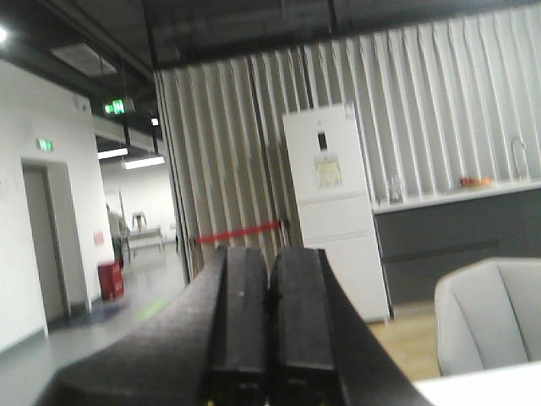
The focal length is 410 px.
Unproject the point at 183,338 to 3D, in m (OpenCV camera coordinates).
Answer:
(-0.015, 0.027, 0.074)

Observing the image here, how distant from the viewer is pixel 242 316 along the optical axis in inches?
3.35

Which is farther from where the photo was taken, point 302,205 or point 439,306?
point 302,205

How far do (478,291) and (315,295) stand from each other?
1.164 m

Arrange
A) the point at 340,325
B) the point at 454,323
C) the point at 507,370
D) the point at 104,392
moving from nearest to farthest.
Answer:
the point at 104,392
the point at 340,325
the point at 507,370
the point at 454,323

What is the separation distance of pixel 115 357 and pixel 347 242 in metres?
3.362

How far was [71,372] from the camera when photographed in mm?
65

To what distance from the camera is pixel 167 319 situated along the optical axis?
0.079 meters

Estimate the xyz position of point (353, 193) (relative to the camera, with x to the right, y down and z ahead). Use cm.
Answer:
(66.0, 7.2, 330.8)

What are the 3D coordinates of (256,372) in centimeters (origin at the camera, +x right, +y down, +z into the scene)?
(-0.3, 3.2, 7.2)

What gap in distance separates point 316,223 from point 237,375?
3.322 meters

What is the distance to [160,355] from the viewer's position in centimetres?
7.0

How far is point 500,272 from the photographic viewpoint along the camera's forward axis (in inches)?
44.25

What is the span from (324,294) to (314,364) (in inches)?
0.86

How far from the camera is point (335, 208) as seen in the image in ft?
10.949

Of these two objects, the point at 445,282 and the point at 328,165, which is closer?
the point at 445,282

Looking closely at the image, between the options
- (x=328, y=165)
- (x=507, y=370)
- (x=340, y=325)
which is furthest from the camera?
(x=328, y=165)

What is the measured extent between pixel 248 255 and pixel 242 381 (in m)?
0.040

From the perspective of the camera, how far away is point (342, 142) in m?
3.297

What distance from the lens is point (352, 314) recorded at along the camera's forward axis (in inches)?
3.42

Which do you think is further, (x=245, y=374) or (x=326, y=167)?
(x=326, y=167)

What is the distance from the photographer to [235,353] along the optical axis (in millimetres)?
75

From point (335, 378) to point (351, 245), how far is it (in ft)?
11.024
